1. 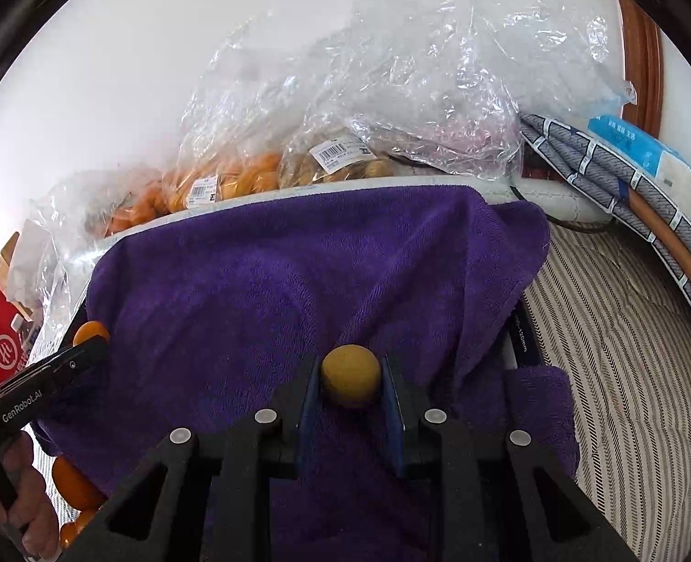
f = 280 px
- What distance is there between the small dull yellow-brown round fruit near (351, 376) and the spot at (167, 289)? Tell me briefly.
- That's roughly 18.2 cm.
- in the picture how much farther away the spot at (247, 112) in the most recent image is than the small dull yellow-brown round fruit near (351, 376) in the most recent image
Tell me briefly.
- About 16.9 cm.
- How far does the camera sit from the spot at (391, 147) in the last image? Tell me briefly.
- Estimated at 20.3 cm.
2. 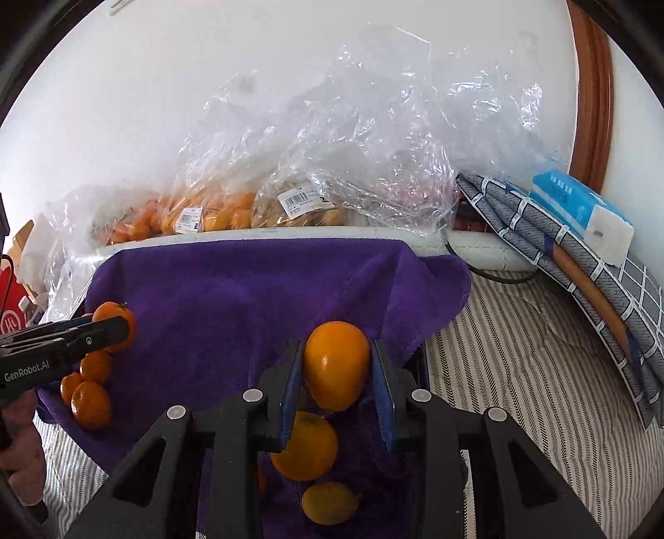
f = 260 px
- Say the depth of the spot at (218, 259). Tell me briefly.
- That's 21.8 cm.
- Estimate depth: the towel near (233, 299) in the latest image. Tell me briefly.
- I'd estimate 19.8 cm.
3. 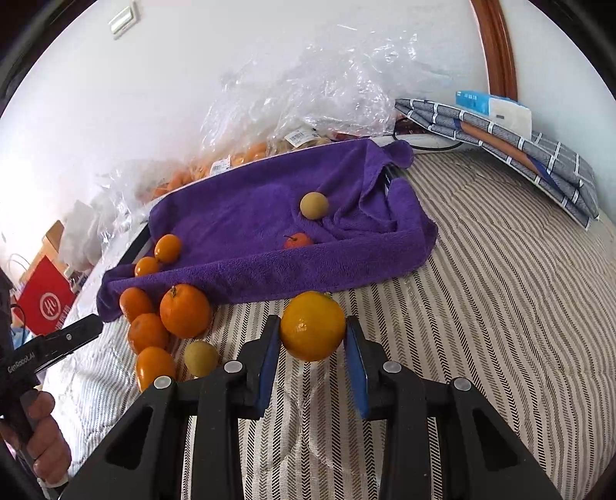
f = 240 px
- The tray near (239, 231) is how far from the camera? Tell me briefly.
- Its depth is about 24.7 cm.
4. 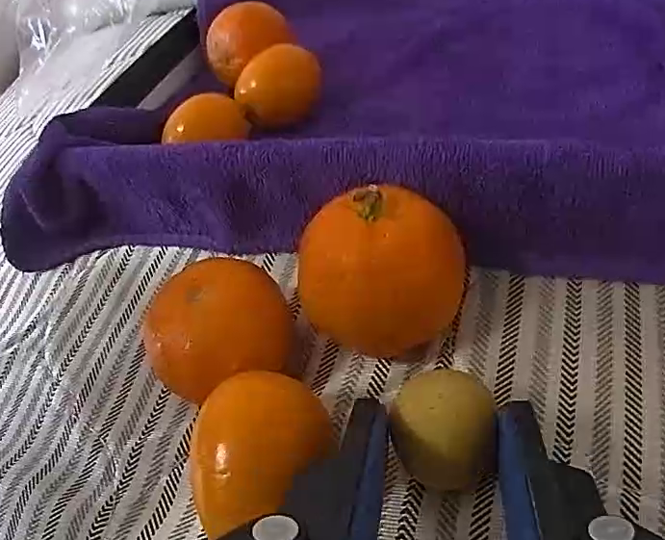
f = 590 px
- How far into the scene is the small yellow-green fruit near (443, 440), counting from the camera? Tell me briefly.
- 11.2 cm.
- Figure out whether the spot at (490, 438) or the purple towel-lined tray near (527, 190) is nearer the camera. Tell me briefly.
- The spot at (490, 438) sits closer.
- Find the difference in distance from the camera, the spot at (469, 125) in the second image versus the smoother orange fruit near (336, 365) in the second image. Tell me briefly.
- Just about 3.6 cm.
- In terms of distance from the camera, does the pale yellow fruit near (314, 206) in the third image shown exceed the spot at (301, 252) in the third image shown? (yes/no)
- yes
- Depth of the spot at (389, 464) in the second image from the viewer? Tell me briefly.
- I'd estimate 9.9 cm.
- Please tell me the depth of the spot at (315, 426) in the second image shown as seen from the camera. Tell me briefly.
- Estimated at 9.7 cm.
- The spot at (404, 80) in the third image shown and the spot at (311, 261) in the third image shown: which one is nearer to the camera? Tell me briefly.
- the spot at (311, 261) in the third image shown
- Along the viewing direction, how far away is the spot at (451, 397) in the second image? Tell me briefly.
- It's 13.6 cm away.
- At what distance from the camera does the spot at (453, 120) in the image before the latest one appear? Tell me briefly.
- Roughly 22.8 cm.
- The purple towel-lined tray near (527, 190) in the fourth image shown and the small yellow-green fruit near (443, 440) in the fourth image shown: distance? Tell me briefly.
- Best guess: 6.4 cm.
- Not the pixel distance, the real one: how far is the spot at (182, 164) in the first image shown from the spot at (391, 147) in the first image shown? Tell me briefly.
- Somewhere around 27.9 cm.
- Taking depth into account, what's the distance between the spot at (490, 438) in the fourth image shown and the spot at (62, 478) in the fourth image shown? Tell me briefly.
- My estimate is 12.3 cm.
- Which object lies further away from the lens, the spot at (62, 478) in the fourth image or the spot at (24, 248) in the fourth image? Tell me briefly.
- My answer is the spot at (24, 248) in the fourth image.
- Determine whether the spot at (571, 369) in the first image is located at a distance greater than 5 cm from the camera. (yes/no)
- yes
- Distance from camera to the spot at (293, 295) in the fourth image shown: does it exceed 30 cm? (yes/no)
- no
